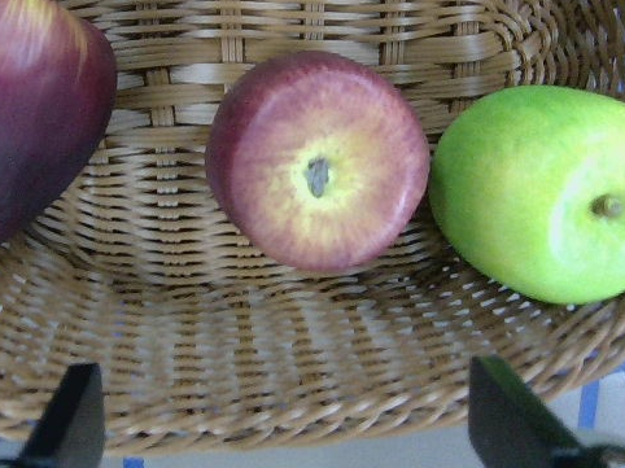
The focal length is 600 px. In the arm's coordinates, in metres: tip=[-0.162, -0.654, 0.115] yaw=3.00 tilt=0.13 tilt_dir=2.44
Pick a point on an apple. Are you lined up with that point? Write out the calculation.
Apple: at (319, 156)
Going straight down, the gripper lands at: (238, 253)
Gap right in the picture ≈ 0.020 m
Gap up in the picture ≈ 0.053 m
Picture right, in the arm's axes = (cos(yaw), sin(yaw)) = (cos(3.00), sin(3.00)) = (-0.990, 0.141)
Picture up, in the arm's axes = (-sin(yaw), cos(yaw)) = (-0.141, -0.990)
Move = gap right × picture right + gap up × picture up = 0.020 × (-0.990, 0.141) + 0.053 × (-0.141, -0.990) = (-0.027, -0.050) m
Target = tip + move = (-0.162, -0.654) + (-0.027, -0.050) = (-0.189, -0.704) m
Length of the move = √((-0.027)² + (-0.050)²) = 0.057 m
Lined up (within 0.02 m)? 0.057 ≥ 0.02, so no
